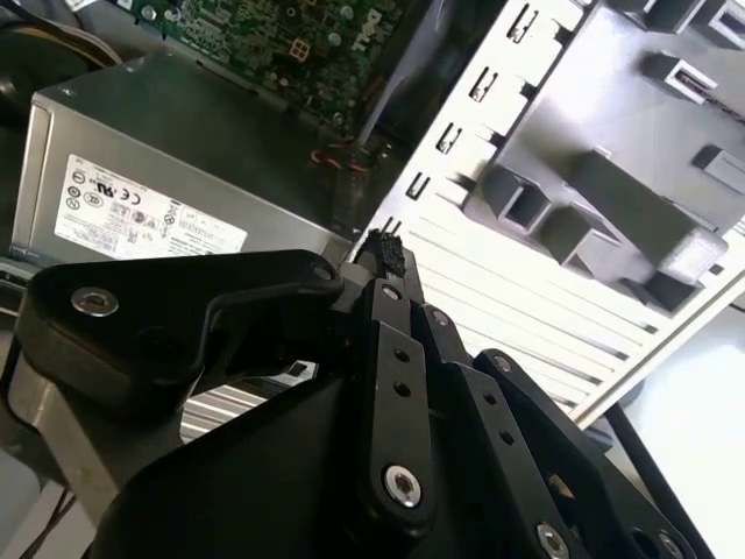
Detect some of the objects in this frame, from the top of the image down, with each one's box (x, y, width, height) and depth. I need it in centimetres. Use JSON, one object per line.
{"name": "green circuit board", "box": [118, 0, 285, 134], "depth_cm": 30.2}
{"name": "white slotted panel", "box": [368, 0, 216, 229], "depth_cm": 31.8}
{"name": "white slotted panel", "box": [402, 182, 343, 244], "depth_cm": 46.2}

